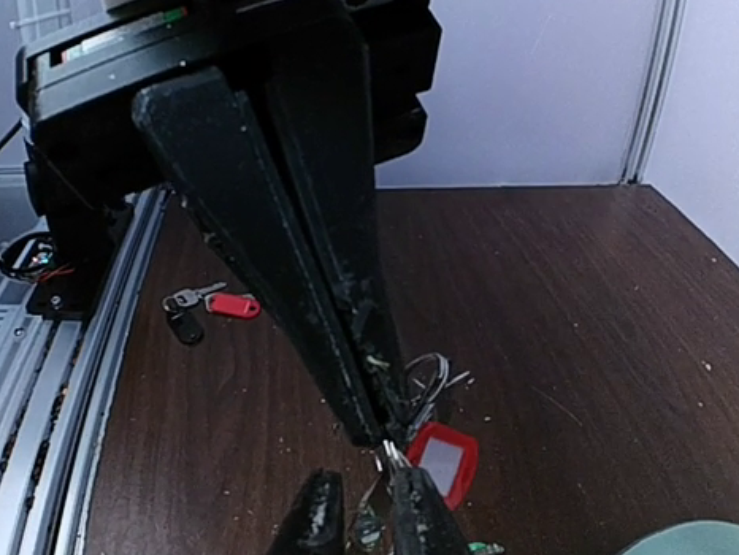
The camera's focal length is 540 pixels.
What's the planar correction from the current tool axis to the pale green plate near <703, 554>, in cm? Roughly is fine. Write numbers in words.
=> Twenty-two centimetres to the right; twenty-two centimetres down
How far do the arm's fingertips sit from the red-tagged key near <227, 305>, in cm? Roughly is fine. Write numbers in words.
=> Forty centimetres
